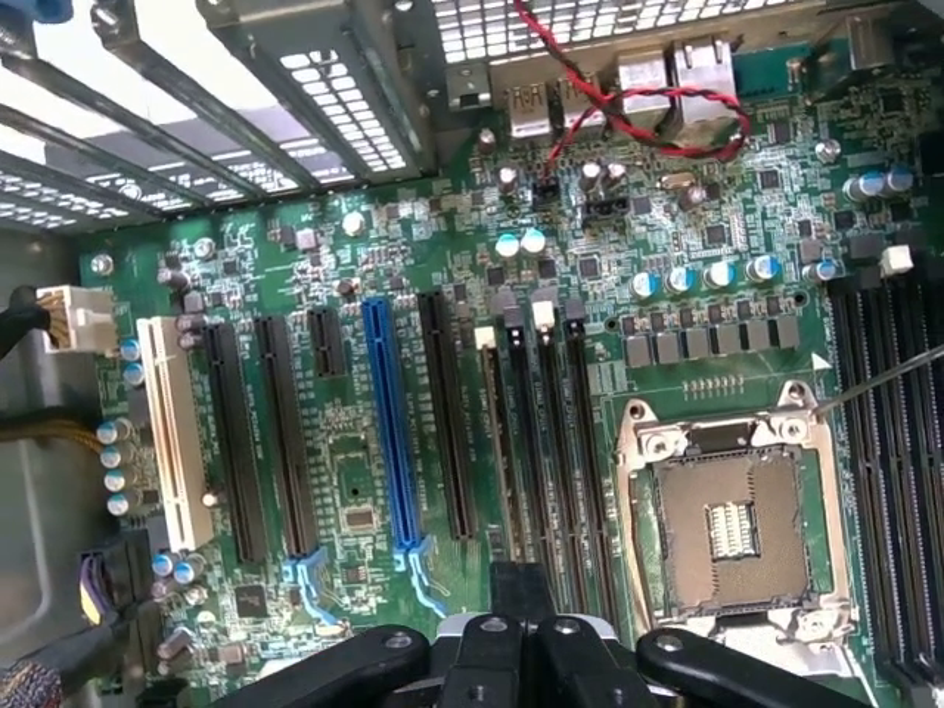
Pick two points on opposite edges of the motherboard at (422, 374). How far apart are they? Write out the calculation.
Actual size ≈ 28.0 cm
Edge pixels: (98, 374), (848, 374)
Size in pixels = 848 − 98 = 750 px
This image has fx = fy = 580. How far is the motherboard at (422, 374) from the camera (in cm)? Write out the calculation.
Distance = focal length × actual size / size in pixels = 580 × 28.0 / 750 = 21.7 cm
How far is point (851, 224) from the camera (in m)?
0.202
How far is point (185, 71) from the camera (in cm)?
12.3
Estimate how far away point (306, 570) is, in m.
0.208
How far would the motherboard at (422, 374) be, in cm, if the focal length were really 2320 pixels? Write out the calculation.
Distance = focal length × actual size / size in pixels = 2320 × 28.0 / 750 = 86.6 cm
